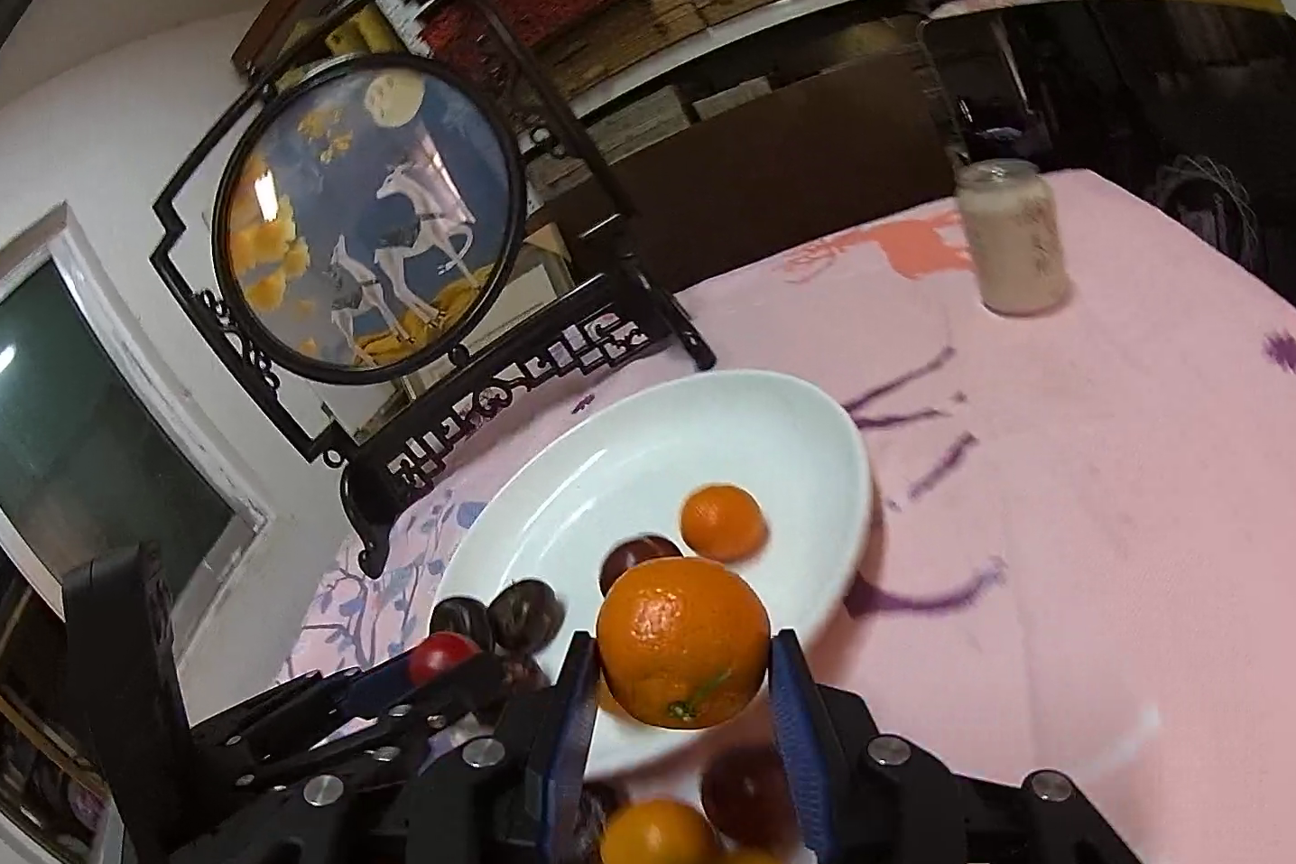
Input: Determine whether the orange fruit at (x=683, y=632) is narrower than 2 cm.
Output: No.
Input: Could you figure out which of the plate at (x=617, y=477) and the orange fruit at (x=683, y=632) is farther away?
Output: The plate.
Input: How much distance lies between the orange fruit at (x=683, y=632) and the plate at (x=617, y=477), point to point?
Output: They're about 256 mm apart.
